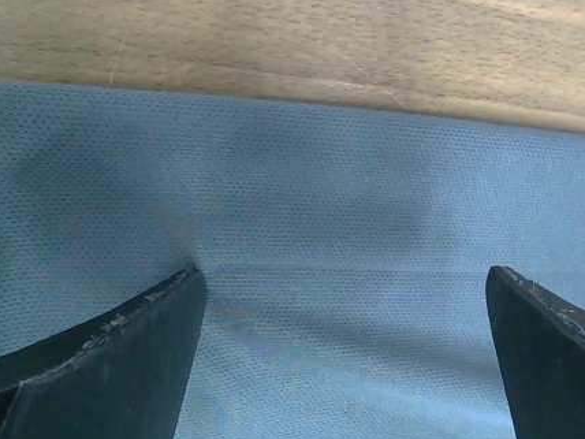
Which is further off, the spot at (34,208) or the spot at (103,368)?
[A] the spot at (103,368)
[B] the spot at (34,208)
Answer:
[B] the spot at (34,208)
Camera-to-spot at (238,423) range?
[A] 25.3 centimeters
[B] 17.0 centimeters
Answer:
[B] 17.0 centimeters
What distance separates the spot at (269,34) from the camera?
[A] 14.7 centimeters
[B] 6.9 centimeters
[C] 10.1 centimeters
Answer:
[A] 14.7 centimeters
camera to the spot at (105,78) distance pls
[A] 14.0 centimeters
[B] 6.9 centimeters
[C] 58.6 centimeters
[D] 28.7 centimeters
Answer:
[A] 14.0 centimeters
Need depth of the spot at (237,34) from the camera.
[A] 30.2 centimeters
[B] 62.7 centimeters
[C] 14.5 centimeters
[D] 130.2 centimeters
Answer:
[C] 14.5 centimeters
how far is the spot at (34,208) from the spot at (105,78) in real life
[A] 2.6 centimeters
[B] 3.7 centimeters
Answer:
[B] 3.7 centimeters
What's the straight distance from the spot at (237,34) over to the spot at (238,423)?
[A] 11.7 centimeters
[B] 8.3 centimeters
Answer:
[A] 11.7 centimeters
